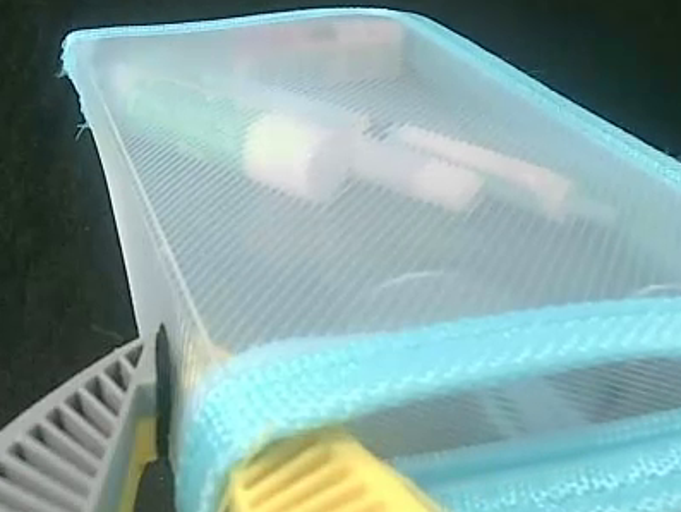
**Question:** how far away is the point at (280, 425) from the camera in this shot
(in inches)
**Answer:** 3.8 in from the camera.

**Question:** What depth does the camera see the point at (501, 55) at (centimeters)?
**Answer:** Approximately 31.7 cm.

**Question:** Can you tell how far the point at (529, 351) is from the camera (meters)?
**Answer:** 0.111 m, roughly.

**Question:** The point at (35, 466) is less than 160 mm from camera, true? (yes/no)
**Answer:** Yes.

